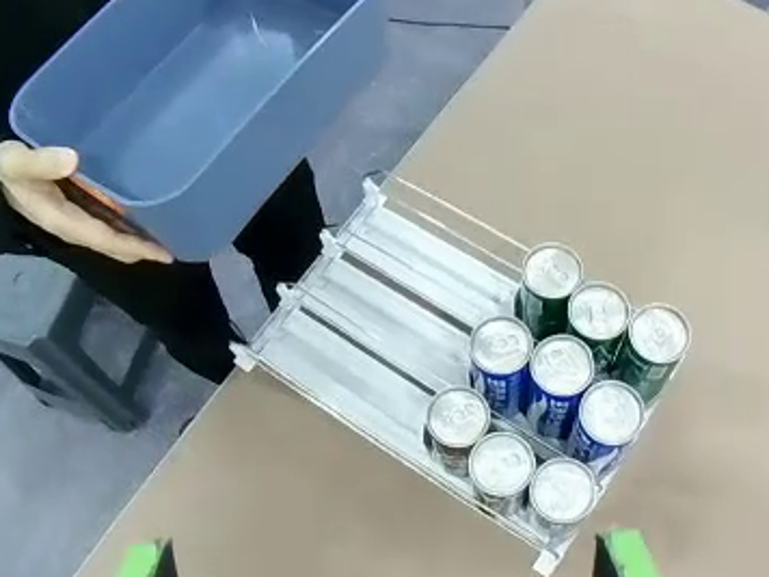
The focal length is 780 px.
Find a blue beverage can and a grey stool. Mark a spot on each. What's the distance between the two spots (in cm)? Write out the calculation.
Blue beverage can: pixel (502, 344), depth ≈ 61.8 cm
Grey stool: pixel (27, 312), depth ≈ 141.9 cm
Gap across the image ≈ 80.2 cm
Depth gap = 141.9 - 61.8 = 80.1 cm
Total distance = √(gap across the image² + depth gap²) = √(80.2² + 80.1²) = 113.3 cm
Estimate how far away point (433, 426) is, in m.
0.616
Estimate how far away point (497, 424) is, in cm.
72.0
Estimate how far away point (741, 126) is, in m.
0.837
